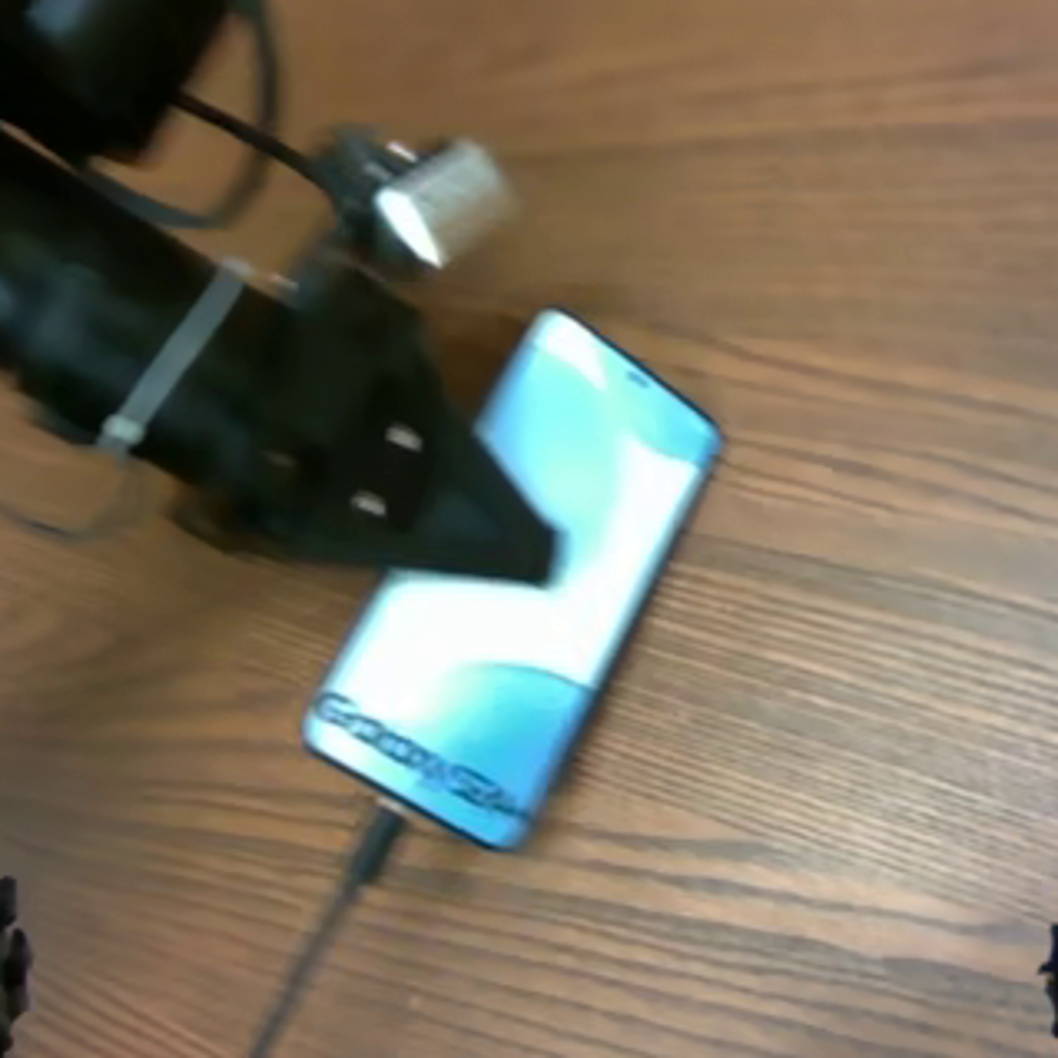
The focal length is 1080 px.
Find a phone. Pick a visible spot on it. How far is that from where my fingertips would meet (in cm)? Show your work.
Where the fingertips would meet: pixel (555, 911), depth: about 9.5 cm
Phone: pixel (459, 691), depth: about 32.7 cm
Forward = object depth - fingertip depth = 32.7 - 9.5 = 23.2 cm
Right of the fingertips: about -3.0 cm
Down from the fingertips: about 1.8 cm
Total distance = sqrt(forward^2 + right^2 + down^2) = sqrt(23.2^2 + (-3.0)^2 + 1.8^2) = 23.5 cm
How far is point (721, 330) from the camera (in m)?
0.383
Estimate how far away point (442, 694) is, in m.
0.325
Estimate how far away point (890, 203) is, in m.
0.376
